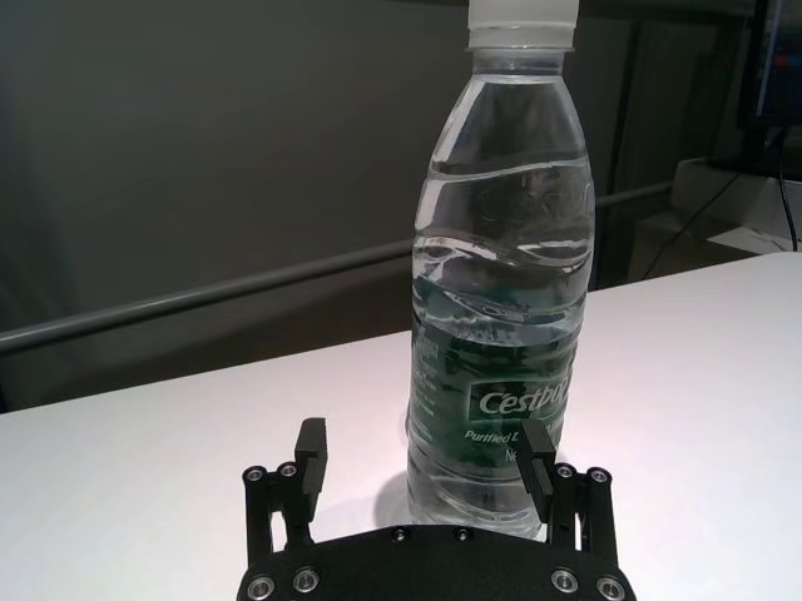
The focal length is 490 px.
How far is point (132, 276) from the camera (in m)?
0.736
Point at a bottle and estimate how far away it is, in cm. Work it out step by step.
Location: (503, 253)
Opposite edges: (414, 256), (589, 271)
Span in pixels = sqrt((589 - 414)^2 + (271 - 256)^2) = 176 px
Actual span: about 5.5 cm
Depth = focal length * actual span / span in pixels = 490 * 5.5 / 176 = 15.3 cm
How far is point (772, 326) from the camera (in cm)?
43.1
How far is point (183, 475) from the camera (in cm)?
27.9
